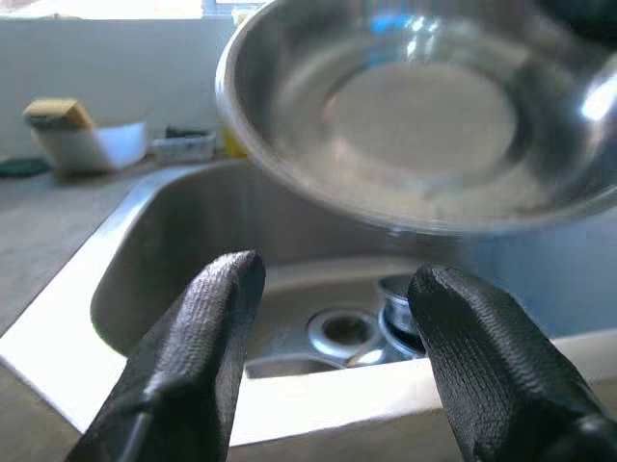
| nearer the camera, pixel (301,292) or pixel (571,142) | Pixel (571,142). |
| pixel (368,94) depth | 8.1in. |
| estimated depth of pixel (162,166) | 20.1in. |
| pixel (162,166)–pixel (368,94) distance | 14.8in. |
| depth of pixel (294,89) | 7.8in. |
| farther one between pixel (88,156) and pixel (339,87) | Pixel (88,156). |
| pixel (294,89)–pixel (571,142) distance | 5.3in. |
